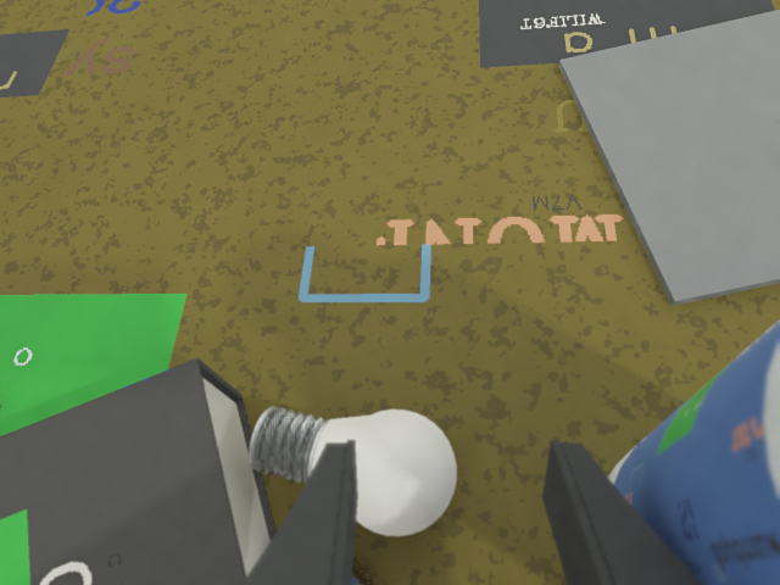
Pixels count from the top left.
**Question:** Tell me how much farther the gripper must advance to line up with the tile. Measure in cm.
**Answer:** 10.7

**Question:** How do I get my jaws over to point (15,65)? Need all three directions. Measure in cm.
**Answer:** left 18.4; up 5.3; forward 19.4

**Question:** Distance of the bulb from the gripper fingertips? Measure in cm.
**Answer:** 2.3

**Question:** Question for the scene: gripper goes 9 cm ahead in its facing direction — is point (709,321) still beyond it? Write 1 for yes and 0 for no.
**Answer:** 0

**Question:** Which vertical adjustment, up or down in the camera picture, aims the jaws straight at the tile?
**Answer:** up

